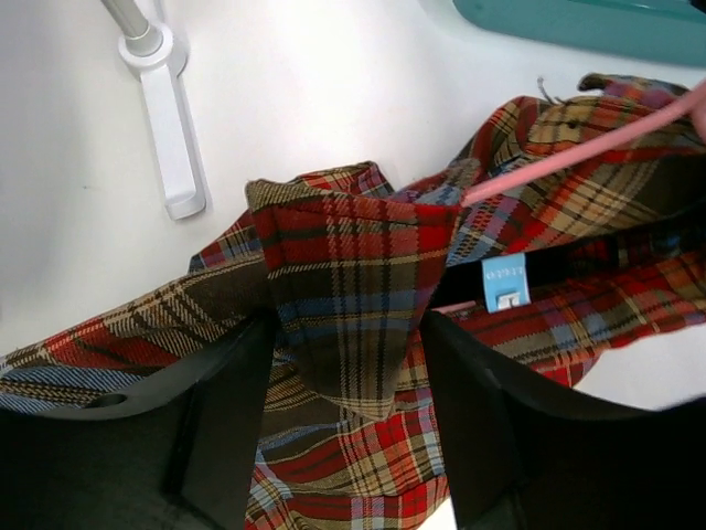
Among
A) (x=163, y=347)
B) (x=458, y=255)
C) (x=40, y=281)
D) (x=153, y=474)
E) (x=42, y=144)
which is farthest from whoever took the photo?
(x=42, y=144)

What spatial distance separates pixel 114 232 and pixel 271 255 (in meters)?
0.349

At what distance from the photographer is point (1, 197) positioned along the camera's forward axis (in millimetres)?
404

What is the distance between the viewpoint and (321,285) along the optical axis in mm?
113

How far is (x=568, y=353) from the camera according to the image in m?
0.174

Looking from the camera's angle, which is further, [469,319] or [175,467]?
[469,319]

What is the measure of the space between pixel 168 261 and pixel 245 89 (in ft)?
0.613

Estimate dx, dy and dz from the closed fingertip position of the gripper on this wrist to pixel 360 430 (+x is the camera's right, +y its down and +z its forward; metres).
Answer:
(0.005, 0.073, 0.096)

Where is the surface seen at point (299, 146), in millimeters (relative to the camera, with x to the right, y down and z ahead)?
(-53, -117, 411)

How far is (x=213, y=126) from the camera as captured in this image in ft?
1.373

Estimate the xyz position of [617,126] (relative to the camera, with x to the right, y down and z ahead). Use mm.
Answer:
(86, -47, 139)

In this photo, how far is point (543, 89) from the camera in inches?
16.62

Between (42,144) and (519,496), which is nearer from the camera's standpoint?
(519,496)

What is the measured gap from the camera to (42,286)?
1.251ft

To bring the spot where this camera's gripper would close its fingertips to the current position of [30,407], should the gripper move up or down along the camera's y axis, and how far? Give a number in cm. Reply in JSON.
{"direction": "down", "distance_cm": 2.3}

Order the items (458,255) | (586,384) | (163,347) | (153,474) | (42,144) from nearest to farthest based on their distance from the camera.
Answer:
(153,474), (163,347), (458,255), (586,384), (42,144)

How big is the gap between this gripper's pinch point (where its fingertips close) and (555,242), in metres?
0.094

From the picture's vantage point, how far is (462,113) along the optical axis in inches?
16.47

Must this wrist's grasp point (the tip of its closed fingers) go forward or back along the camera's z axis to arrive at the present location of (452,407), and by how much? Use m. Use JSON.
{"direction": "back", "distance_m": 0.039}

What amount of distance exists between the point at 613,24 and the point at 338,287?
0.425 meters

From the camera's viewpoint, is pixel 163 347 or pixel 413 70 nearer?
pixel 163 347

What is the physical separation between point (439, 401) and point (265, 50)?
0.427m

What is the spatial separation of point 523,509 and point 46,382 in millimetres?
135

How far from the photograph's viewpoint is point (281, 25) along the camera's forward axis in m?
0.447

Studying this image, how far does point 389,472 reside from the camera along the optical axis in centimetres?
25.2

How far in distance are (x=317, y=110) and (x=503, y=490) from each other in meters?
0.402

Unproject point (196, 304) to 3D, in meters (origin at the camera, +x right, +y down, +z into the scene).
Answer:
(-0.047, 0.010, 0.127)
